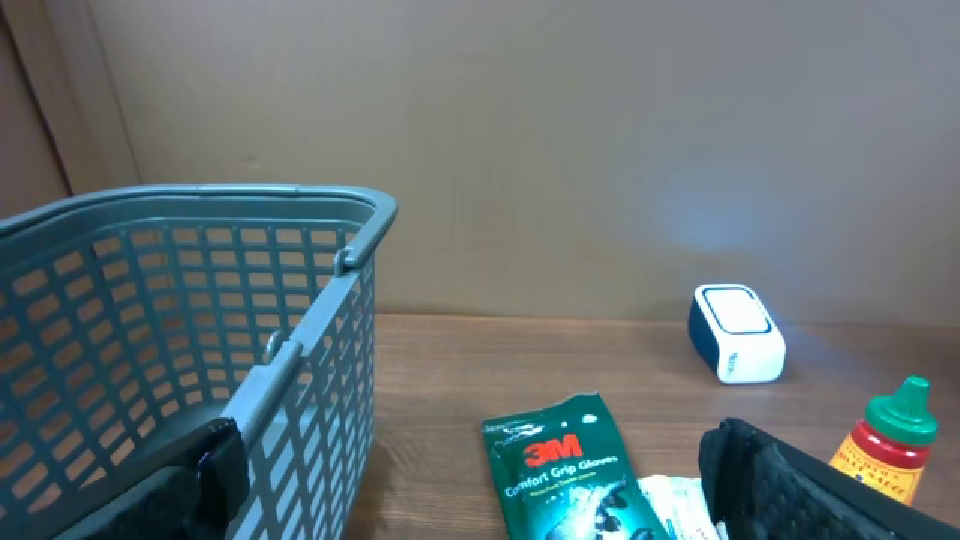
Input: I need the approach-axis distance from the fingertips to the bottle. (in meters)
Output: Around 0.176 m forward.
Input: For alignment with the crinkled green glove packet, how should the TCP move across and up or down in its own frame? (in meters)
Output: Jog 0.077 m right and 0.301 m down.
Input: How deep is the crinkled green glove packet relative to the fingertips, in the gripper's pointing direction? (in meters)
Output: 0.249 m from the fingertips.
Input: Robot, how far up or down in your own frame do you need to shift to line up with the bottle? (in meters)
Output: Just 0.193 m down.
Input: Which way should the end effector shift to line up with the bottle, left or right?
Output: Hmm, right.
